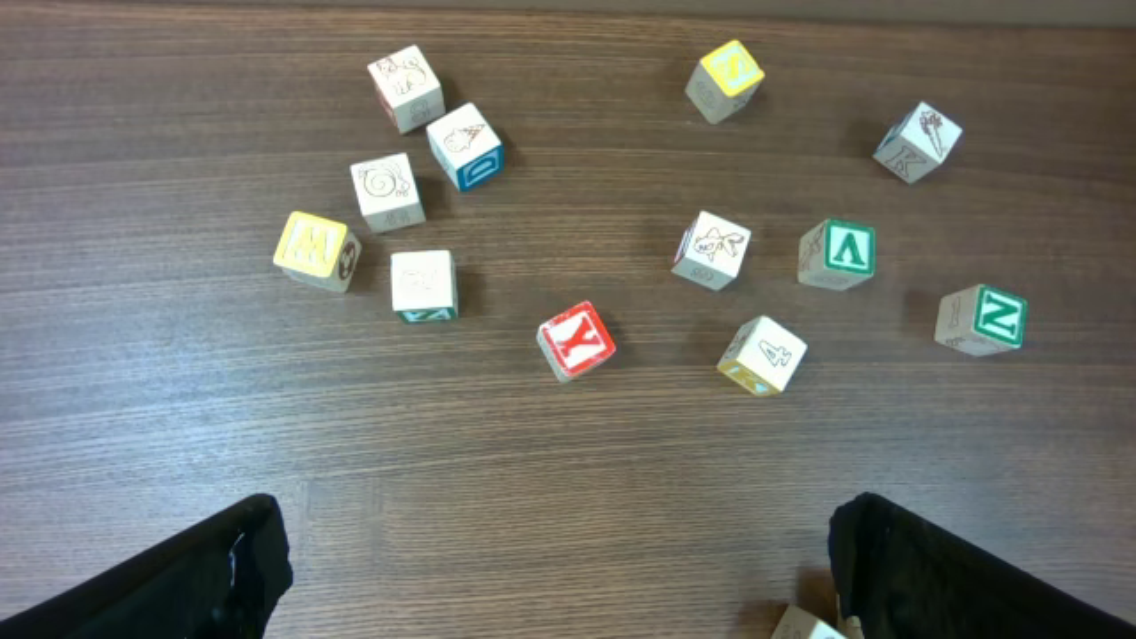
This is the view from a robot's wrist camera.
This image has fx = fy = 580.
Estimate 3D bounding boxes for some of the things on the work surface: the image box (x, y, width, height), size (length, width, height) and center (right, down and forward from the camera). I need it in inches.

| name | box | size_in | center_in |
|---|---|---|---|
| wooden letter block | [273, 211, 89, 82] | [1.3, 1.3, 1.2] | [-5.1, -1.3, 12.0] |
| wooden letter block | [390, 250, 68, 73] | [1.3, 1.2, 1.2] | [-2.9, -0.6, 12.0] |
| wooden letter block | [717, 316, 91, 80] | [1.3, 1.3, 1.2] | [4.1, 0.8, 12.3] |
| wooden letter block | [350, 153, 76, 80] | [1.2, 1.2, 1.2] | [-3.8, -2.6, 12.4] |
| wooden letter block | [673, 211, 78, 80] | [1.3, 1.2, 1.2] | [3.1, -1.4, 12.8] |
| wooden letter block | [428, 103, 76, 89] | [1.3, 1.3, 1.2] | [-2.3, -3.7, 12.8] |
| wooden letter block | [935, 284, 93, 73] | [1.3, 1.3, 1.2] | [9.4, 0.1, 13.0] |
| wooden letter block | [799, 218, 76, 73] | [1.3, 1.2, 1.2] | [6.0, -1.3, 13.0] |
| wooden letter block | [685, 41, 80, 83] | [1.3, 1.3, 1.3] | [3.7, -5.6, 13.8] |
| wooden letter block | [873, 103, 89, 80] | [1.4, 1.3, 1.2] | [8.4, -4.3, 14.0] |

